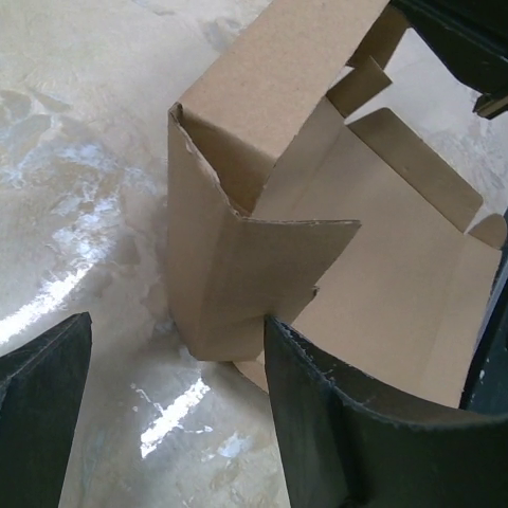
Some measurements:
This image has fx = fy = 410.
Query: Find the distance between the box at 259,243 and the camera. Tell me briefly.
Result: Its depth is about 105 millimetres.
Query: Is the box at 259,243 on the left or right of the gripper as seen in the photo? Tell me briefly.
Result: Right, I think.
